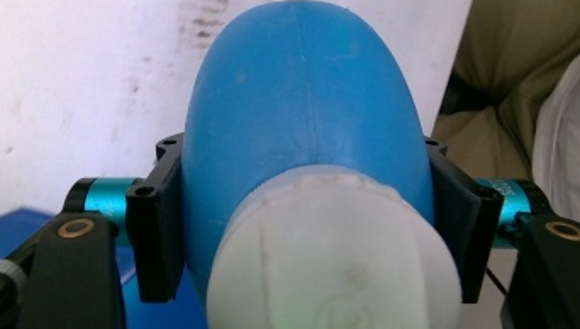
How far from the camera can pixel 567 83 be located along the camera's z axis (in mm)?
444

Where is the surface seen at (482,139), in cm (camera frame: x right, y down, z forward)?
(24.8, -3.2, 49.1)

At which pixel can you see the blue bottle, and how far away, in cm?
(304,143), 7.9 cm

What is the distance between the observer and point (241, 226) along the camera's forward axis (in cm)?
6.1

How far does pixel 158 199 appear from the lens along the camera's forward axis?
78mm

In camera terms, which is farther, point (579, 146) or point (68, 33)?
point (579, 146)

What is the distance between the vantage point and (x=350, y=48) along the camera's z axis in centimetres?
9.2

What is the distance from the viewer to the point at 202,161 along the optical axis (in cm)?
8.6

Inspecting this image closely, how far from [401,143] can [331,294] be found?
0.153ft

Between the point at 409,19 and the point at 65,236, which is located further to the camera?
the point at 409,19

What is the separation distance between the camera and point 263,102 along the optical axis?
0.08 m

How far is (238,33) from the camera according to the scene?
9.7 centimetres

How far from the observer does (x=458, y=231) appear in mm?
86

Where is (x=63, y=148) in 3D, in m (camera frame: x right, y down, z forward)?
(-0.230, -0.016, 0.355)

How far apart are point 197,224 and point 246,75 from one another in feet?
0.12

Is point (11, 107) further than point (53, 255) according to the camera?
Yes

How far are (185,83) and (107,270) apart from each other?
1.022ft

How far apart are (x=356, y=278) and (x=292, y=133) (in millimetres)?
35
